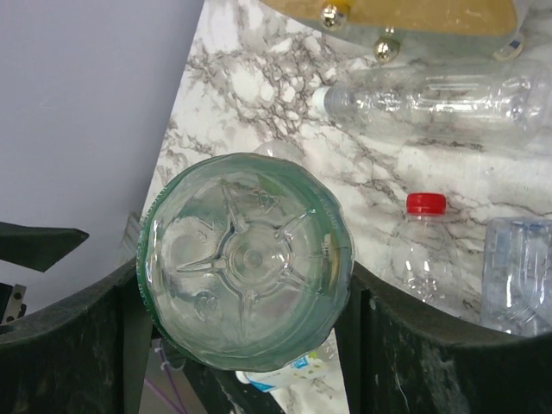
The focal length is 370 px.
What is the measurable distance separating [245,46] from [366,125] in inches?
10.56

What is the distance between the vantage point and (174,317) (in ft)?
0.333

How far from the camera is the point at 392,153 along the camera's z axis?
39.3 cm

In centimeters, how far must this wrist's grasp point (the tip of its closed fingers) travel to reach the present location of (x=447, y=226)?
26.4

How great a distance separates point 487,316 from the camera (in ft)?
1.036

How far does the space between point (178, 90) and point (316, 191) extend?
0.665 meters

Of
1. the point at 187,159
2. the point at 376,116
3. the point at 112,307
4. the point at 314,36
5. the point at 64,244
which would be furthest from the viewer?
the point at 187,159

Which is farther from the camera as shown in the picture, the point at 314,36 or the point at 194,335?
the point at 314,36

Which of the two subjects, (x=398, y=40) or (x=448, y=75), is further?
(x=448, y=75)

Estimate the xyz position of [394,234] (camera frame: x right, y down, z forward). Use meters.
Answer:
(0.120, 0.028, 0.385)

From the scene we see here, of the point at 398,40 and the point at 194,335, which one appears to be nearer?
the point at 194,335

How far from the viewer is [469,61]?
339mm

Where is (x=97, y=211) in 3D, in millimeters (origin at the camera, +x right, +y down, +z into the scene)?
(-372, 10, 762)

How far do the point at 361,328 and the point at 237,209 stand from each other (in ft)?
0.152

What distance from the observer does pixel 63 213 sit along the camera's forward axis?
2.353 feet

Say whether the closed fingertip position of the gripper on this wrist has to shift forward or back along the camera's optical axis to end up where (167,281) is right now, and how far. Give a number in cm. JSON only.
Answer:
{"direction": "back", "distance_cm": 4.6}

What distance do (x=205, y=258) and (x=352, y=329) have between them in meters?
0.047

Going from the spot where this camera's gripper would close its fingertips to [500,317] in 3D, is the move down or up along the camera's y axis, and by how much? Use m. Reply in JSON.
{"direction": "down", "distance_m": 0.071}

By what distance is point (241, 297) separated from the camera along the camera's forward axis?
0.339 ft

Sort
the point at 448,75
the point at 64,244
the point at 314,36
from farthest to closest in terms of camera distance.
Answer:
the point at 314,36 > the point at 448,75 > the point at 64,244

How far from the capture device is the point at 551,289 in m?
0.291

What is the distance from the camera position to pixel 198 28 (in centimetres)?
67.1

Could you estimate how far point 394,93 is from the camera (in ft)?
1.280

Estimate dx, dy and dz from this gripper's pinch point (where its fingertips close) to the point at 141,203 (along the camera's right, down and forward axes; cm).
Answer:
(-28.8, -2.6, 67.0)

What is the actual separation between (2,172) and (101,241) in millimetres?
241

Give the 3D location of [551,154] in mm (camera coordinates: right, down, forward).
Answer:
(215, -41, 298)

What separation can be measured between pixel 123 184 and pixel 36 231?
525 mm
